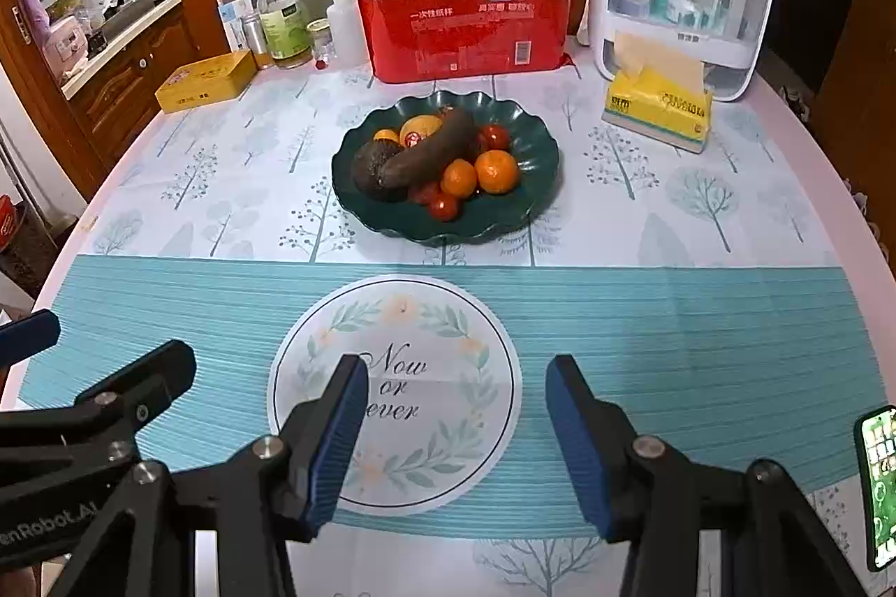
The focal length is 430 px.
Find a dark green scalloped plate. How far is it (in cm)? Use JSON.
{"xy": [487, 215], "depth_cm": 40.7}
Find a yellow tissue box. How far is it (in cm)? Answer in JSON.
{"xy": [211, 79], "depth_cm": 58.9}
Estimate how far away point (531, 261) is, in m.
0.380
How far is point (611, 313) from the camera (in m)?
0.341
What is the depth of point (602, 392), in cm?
29.9
